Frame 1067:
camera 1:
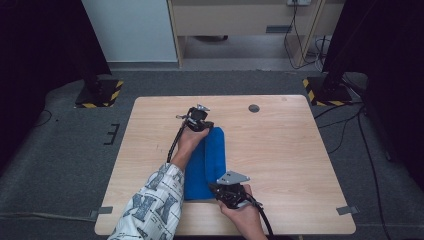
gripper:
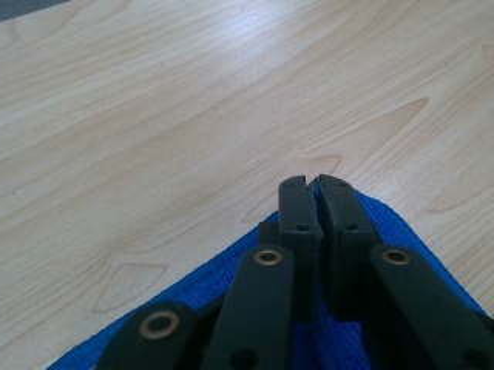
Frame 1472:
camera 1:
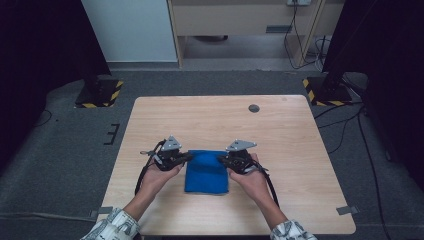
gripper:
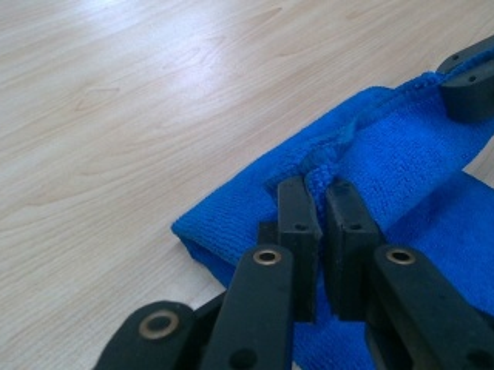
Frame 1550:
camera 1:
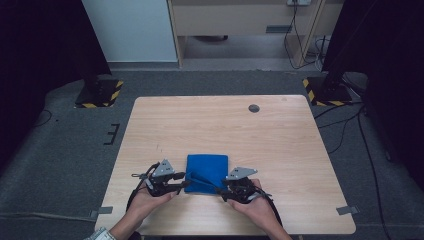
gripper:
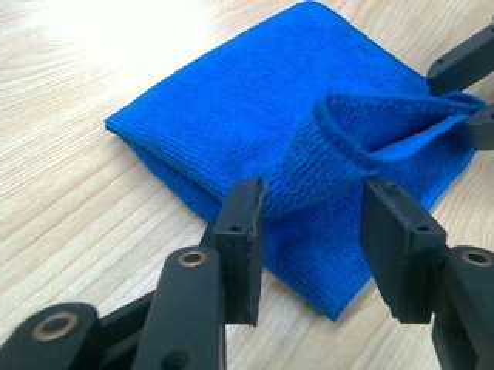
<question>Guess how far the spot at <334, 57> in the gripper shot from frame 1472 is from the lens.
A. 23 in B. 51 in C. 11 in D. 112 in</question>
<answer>C</answer>
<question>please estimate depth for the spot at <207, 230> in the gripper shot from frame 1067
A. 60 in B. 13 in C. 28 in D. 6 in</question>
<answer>D</answer>
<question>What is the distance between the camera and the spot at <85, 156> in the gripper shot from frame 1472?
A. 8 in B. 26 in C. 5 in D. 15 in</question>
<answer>A</answer>
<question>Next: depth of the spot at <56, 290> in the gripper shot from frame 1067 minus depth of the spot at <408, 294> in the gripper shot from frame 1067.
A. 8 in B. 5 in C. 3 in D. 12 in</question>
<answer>C</answer>
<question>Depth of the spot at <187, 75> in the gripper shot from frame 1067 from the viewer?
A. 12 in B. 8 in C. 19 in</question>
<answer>B</answer>
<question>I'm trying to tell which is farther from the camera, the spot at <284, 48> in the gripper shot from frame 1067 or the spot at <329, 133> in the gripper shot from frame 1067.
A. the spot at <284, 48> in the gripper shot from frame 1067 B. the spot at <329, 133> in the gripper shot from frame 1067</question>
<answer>A</answer>
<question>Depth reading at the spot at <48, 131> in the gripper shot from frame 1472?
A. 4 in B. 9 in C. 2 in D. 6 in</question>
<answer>B</answer>
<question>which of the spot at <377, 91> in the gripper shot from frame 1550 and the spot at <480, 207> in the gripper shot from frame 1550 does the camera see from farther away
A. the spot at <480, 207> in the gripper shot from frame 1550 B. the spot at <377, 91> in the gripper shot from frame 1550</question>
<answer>B</answer>
